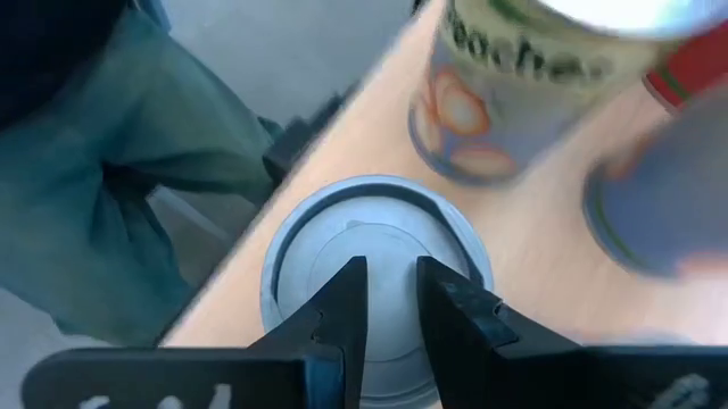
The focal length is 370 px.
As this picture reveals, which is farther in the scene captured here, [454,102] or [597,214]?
[597,214]

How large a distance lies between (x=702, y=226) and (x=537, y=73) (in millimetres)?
81

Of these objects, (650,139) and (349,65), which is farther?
(349,65)

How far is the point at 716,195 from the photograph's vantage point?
4.42 inches

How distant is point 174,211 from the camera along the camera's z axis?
916 mm

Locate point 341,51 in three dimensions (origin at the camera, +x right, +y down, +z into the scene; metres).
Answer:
(-0.063, -0.480, 1.132)

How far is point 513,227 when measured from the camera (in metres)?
0.16

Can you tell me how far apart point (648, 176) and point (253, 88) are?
1.09m

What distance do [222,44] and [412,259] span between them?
121.7cm

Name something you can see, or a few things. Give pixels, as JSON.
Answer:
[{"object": "grey-topped round metal can", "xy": [375, 283]}]

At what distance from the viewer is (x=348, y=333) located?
0.209 ft

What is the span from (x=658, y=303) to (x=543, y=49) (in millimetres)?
135

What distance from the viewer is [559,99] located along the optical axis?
0.348 ft

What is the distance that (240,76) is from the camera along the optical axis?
108.7 centimetres

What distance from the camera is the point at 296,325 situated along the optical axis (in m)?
0.07

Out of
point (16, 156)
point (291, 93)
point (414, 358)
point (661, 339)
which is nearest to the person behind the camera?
point (414, 358)

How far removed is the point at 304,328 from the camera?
0.209 feet

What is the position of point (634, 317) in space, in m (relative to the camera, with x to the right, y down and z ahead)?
(0.117, 0.048, 0.156)
